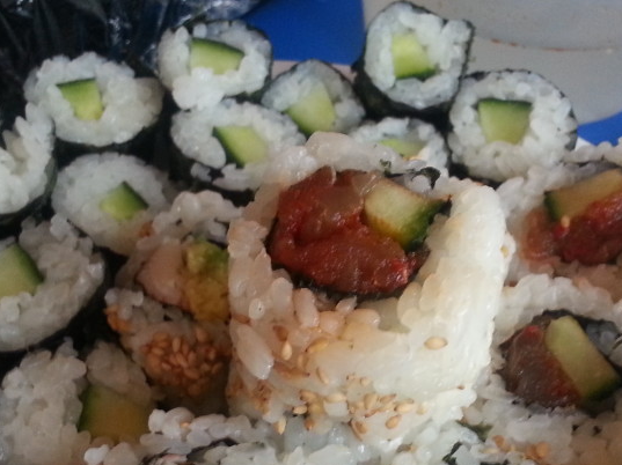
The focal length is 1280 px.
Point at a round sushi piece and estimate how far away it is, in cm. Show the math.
Location: (364, 304)
Opposite edges: (324, 432), (390, 155)
Apparent size = √((390 - 324)² + (432 - 155)²) = 285 px
True size ≈ 4.5 cm
Distance from the camera = focal length × true size / apparent size = 1280 × 4.5 / 285 = 20.2 cm
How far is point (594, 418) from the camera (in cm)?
22.7
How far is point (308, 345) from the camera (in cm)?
19.6
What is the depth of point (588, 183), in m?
0.251
